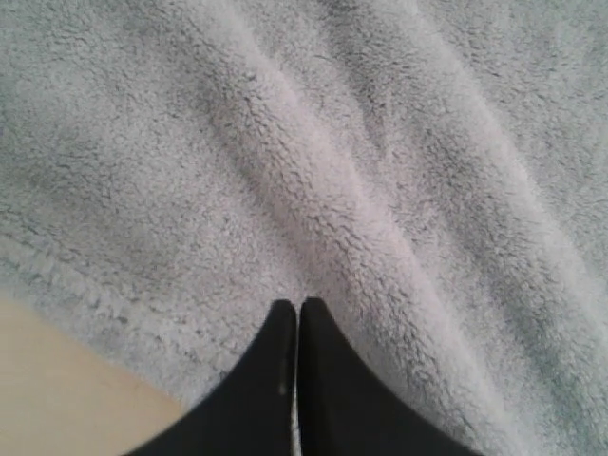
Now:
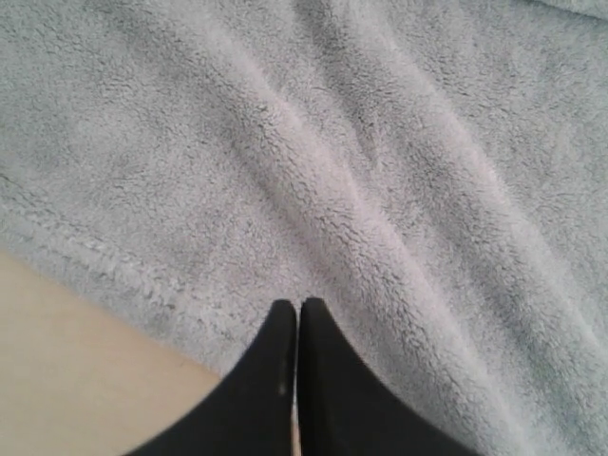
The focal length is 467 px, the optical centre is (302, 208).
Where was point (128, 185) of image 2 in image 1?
[76, 165]
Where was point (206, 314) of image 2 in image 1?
[166, 331]
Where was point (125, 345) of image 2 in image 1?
[65, 364]
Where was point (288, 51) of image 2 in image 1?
[286, 9]
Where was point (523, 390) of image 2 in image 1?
[544, 430]
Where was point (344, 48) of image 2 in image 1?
[355, 9]
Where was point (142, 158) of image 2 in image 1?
[96, 131]
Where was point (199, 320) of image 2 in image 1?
[158, 338]
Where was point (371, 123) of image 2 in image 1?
[383, 104]
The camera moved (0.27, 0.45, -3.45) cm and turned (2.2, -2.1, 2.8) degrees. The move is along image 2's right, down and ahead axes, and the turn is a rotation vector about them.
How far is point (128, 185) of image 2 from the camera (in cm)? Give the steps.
Same point in image 1: (76, 165)
Lens distortion: small
Without the rotation = (76, 165) rotated by (-2.2, 2.1, -2.8) degrees = (96, 194)
Parallax in x = 96 - 128 = -32 px
Pixels from centre = 96 - 302 = -206 px
Depth = (focal length * move right - pixels from centre * move ahead) / parallax = (467 * 0.27 - (-206) * (-3.45)) / (-32) = (126.09 - 710.7) / (-32) = -584.61 / (-32) = 18.3 cm
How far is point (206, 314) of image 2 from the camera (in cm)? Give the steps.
Same point in image 1: (166, 331)
Lens distortion: small
Without the rotation = (166, 331) rotated by (-2.2, 2.1, -2.8) degrees = (190, 355)
Parallax in y = 355 - 314 = 41 px
Pixels from centre = 355 - 208 = 147 px
Depth = (focal length * move down - pixels from centre * move ahead) / parallax = (467 * 0.45 - 147 * (-3.45)) / 41 = (210.15 - (-507.15)) / 41 = 717.3 / 41 = 17.5 cm
